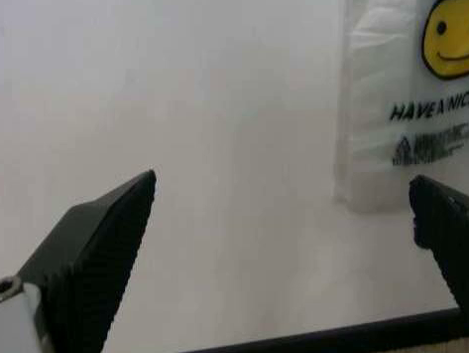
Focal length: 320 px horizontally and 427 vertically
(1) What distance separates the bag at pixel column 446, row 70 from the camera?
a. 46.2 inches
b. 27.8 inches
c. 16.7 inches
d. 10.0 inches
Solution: c. 16.7 inches
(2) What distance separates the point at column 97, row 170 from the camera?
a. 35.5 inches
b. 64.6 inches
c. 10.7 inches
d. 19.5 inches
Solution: d. 19.5 inches
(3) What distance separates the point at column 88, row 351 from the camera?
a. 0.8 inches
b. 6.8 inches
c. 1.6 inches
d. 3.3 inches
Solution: d. 3.3 inches
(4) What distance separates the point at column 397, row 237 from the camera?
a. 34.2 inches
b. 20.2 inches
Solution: b. 20.2 inches
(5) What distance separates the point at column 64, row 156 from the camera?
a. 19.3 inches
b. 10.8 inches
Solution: a. 19.3 inches
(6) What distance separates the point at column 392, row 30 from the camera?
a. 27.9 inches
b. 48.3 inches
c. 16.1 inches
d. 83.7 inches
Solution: c. 16.1 inches
